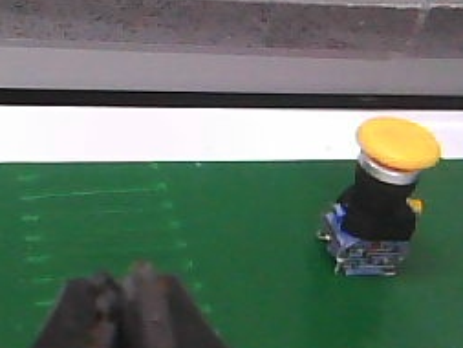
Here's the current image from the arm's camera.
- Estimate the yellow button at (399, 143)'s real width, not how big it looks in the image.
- 3.6 centimeters
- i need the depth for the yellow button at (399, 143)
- 40.9 centimeters
